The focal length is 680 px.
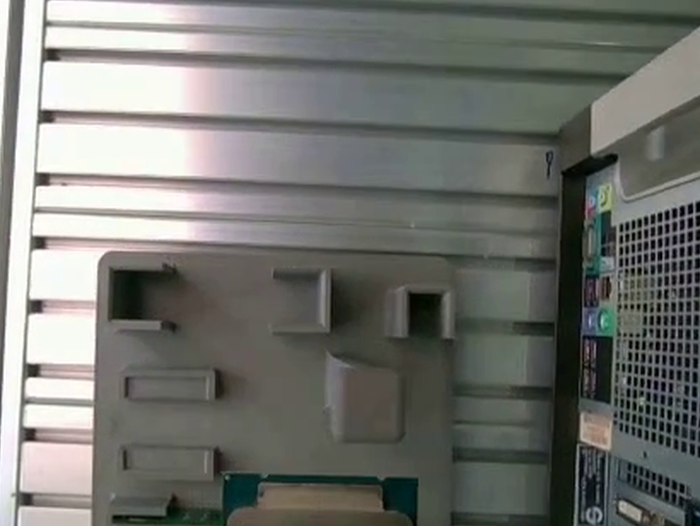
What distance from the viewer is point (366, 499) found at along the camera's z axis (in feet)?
0.515

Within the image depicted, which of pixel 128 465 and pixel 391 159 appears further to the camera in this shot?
pixel 391 159

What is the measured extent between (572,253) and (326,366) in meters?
0.161

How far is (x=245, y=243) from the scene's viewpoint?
0.420 meters

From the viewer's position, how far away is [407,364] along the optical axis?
0.416 m

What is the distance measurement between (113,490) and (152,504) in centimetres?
3.2

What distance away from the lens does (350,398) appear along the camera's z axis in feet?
0.893

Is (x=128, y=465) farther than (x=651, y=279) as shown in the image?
Yes

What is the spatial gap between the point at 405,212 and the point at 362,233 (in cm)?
3.0

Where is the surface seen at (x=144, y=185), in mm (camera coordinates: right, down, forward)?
(-129, -49, 418)

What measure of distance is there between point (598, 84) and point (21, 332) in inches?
15.52

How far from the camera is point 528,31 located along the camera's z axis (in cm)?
44.9

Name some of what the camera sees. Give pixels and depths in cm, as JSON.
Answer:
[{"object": "grey fixture", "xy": [250, 381], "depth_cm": 40.6}]

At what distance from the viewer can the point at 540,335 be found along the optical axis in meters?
0.435

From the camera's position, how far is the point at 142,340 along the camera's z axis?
1.315 ft

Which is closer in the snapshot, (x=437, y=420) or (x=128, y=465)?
(x=128, y=465)

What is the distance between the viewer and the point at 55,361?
1.318 feet

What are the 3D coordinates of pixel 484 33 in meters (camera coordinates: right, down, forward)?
(0.084, -0.145, 0.447)
